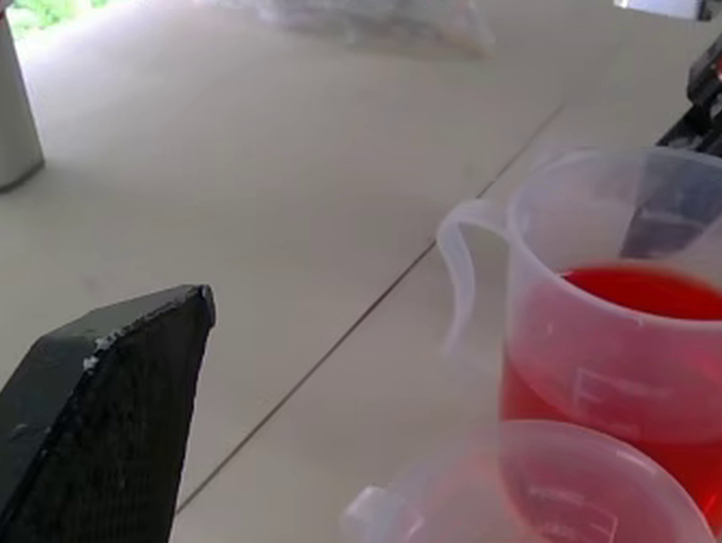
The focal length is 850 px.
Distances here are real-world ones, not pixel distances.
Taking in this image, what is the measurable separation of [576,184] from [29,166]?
0.32m

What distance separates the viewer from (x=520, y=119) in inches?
20.39

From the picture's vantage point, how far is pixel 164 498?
8.6 cm

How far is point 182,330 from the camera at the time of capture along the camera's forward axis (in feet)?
0.31

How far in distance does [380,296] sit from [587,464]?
0.603 feet

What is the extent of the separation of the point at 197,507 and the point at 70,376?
0.23 m

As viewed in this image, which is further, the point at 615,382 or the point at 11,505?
the point at 615,382

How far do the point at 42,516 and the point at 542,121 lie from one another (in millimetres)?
482

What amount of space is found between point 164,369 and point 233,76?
0.51 meters

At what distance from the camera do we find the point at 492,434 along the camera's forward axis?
21.4 cm

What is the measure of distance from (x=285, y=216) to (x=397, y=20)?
218mm

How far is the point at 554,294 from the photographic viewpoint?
22.3 centimetres

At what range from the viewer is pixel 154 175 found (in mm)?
471

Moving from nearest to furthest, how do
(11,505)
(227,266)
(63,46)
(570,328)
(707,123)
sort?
(11,505) → (570,328) → (707,123) → (227,266) → (63,46)

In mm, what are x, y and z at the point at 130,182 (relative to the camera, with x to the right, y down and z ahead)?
(-122, -48, 467)

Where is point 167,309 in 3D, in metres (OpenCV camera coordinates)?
(-0.020, 0.004, 0.089)

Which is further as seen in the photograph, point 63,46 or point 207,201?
point 63,46

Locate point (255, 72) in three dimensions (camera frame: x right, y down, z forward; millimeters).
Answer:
(-70, -135, 582)

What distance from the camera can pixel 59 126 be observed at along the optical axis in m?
0.52

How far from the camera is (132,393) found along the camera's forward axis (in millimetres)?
78

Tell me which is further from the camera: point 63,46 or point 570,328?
point 63,46

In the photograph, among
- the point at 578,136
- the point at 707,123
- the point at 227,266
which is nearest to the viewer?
the point at 707,123

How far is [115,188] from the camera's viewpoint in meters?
0.46
